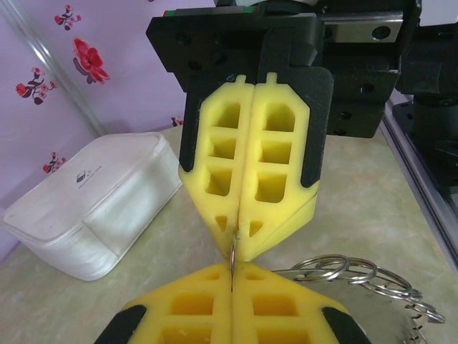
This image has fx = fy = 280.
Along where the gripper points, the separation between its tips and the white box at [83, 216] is 228 mm.
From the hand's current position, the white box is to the left.
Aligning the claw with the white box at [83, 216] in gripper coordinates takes 203 mm left and 165 mm down.
